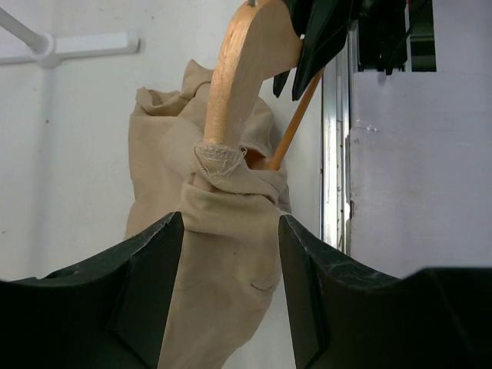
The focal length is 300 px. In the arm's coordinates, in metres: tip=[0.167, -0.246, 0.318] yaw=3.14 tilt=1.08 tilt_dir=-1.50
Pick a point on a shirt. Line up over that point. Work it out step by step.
Shirt: pixel (162, 154)
Going straight down, the gripper lands at: (236, 224)
Gap right in the picture ≈ -0.146 m
Gap up in the picture ≈ 0.118 m
Picture right, in the arm's axes = (cos(yaw), sin(yaw)) = (cos(3.14), sin(3.14)) = (-1.000, 0.002)
Picture up, in the arm's axes = (-sin(yaw), cos(yaw)) = (-0.002, -1.000)
Move = gap right × picture right + gap up × picture up = -0.146 × (-1.000, 0.002) + 0.118 × (-0.002, -1.000) = (0.146, -0.118) m
Goal = tip + move = (0.167, -0.246) + (0.146, -0.118) = (0.313, -0.364) m
Length of the move = √(0.146² + (-0.118)²) = 0.188 m
Lined up to begin with (within 0.02 m)? 0.188 ≥ 0.02, so no
